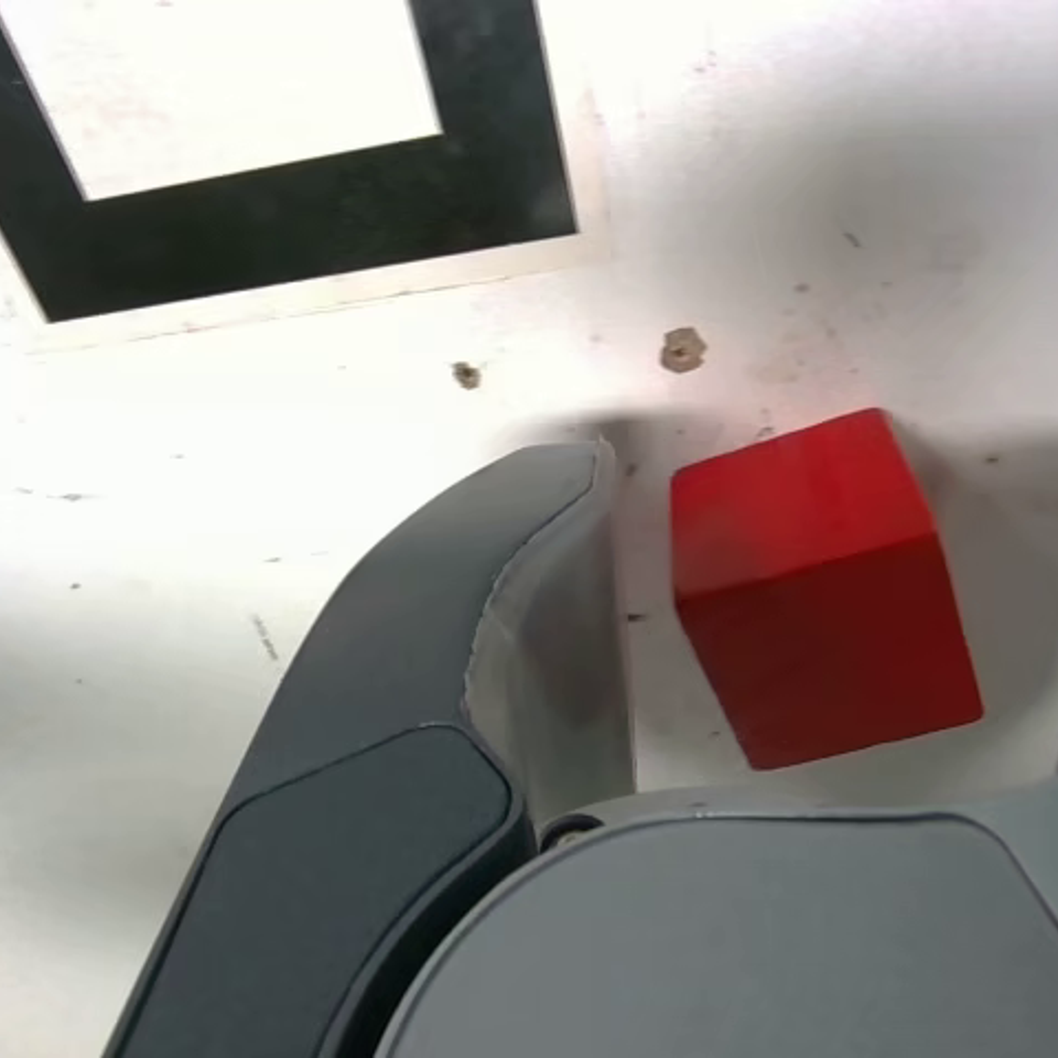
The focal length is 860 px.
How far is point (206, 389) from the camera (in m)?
0.158
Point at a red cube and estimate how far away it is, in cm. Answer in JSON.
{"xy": [814, 594], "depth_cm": 12.2}
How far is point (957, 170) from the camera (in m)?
0.130
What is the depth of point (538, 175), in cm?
13.4
